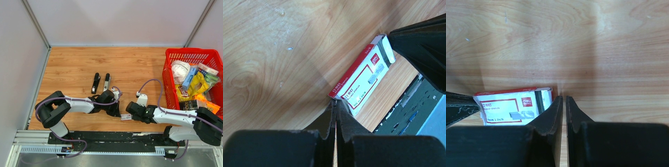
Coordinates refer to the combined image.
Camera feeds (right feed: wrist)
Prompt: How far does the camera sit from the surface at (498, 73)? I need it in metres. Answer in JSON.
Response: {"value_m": 0.156}

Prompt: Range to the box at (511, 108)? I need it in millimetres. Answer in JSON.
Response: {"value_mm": 152}

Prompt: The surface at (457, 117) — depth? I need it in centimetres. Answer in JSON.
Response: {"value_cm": 15.2}

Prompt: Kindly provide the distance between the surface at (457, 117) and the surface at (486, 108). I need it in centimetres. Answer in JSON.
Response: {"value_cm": 2.7}

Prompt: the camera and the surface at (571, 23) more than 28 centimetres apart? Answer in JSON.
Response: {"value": false}

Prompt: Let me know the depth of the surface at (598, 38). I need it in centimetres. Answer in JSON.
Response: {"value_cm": 12.8}

